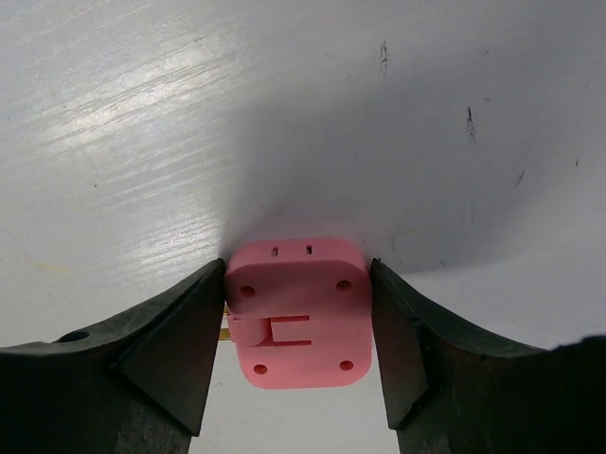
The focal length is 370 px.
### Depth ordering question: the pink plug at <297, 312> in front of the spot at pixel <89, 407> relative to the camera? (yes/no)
No

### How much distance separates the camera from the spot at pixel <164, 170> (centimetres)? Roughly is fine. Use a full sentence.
From the lens, the spot at pixel <164, 170> is about 13 cm away.

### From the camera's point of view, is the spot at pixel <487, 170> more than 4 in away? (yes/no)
Yes

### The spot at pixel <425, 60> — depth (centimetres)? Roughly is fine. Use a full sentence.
In this image, the depth of the spot at pixel <425, 60> is roughly 12 cm.

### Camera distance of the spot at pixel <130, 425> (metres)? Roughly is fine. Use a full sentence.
In this image, the depth of the spot at pixel <130, 425> is roughly 0.07 m.

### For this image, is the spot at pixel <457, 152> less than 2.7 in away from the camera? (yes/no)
No

